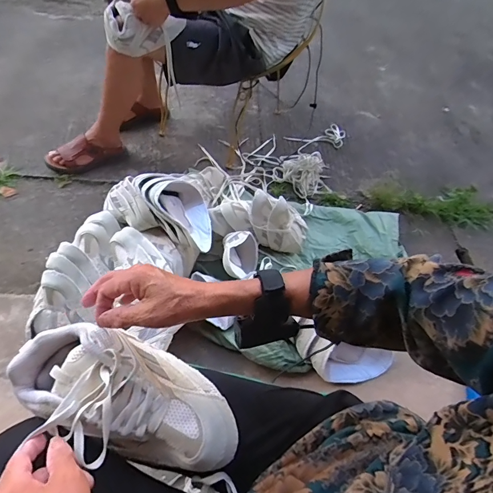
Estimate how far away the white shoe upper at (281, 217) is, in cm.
88.5
